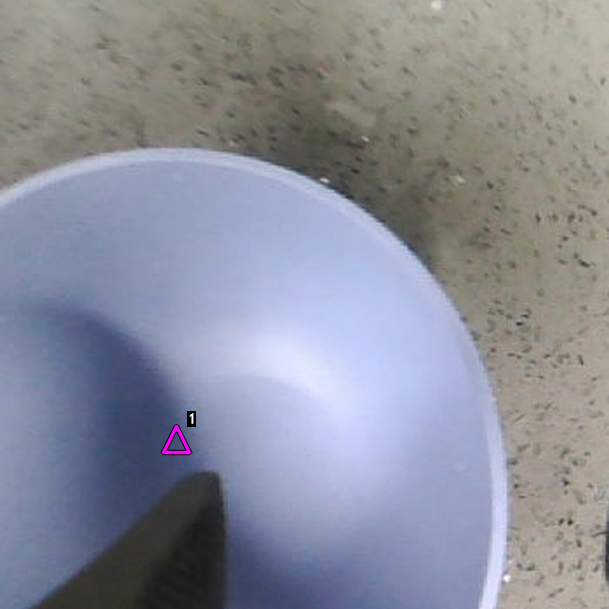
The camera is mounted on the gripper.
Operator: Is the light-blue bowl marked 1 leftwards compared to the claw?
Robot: Yes
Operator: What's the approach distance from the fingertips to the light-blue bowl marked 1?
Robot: Roughly 12 centimetres ahead of the tips.
